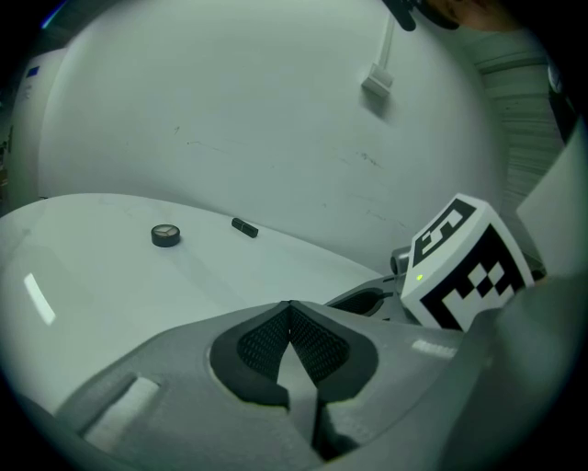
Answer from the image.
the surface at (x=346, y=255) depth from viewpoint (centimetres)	48.7
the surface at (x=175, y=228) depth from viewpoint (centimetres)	20.6
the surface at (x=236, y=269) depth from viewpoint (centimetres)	21.5
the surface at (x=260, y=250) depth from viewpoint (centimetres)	29.4
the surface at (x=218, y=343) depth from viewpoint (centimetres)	5.0
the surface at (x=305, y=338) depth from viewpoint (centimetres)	8.4
